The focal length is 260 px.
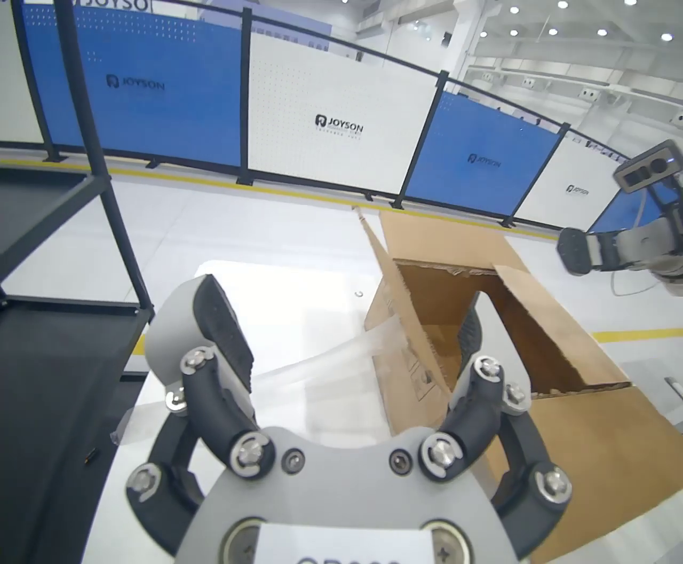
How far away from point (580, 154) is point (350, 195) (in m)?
2.600

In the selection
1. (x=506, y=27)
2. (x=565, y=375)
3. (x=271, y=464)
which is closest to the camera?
(x=271, y=464)

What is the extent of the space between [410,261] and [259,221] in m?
1.708

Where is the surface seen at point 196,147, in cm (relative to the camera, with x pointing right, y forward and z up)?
(-125.8, 206.7, 113.1)

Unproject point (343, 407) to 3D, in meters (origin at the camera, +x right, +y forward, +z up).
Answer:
(-0.005, 0.377, -0.187)

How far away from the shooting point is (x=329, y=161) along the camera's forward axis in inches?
92.29

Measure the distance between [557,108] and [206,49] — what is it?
4.677m

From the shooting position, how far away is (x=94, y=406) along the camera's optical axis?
458 millimetres

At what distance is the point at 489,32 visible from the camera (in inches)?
142.36

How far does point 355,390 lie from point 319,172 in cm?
235.0

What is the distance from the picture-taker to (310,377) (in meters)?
0.403

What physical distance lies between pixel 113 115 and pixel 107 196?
7.208 feet

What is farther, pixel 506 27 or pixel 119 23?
pixel 506 27

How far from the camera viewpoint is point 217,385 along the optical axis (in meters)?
0.074

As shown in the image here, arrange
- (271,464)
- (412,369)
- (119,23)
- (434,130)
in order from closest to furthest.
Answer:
(271,464) < (412,369) < (119,23) < (434,130)

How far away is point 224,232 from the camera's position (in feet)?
5.524

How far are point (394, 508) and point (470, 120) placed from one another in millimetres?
2959

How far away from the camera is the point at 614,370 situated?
0.322 metres

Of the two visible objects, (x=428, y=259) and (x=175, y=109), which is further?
(x=175, y=109)

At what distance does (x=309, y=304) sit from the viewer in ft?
1.704

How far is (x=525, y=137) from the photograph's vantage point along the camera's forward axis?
2.456 metres

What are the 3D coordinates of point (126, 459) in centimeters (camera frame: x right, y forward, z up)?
(-25.0, 26.8, -20.0)
